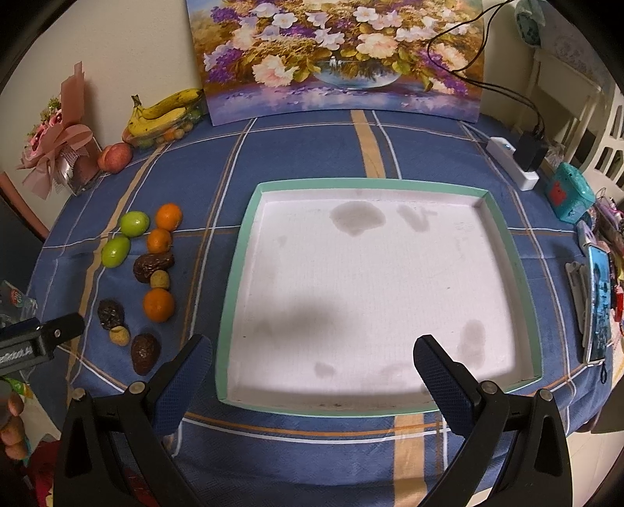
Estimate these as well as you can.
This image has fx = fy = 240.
Looking at pixel (370, 411) and pixel (172, 328), the one further back is pixel (172, 328).
Measured in 3D, the distance from the mint-rimmed white square tray at pixel (237, 249) to the empty tray at pixel (233, 296) is five centimetres.
Of pixel (142, 192) and the empty tray at pixel (233, 296), the one nearer the lens is the empty tray at pixel (233, 296).
The vector from pixel (145, 169) to pixel (370, 411) has a length of fifty-four centimetres.
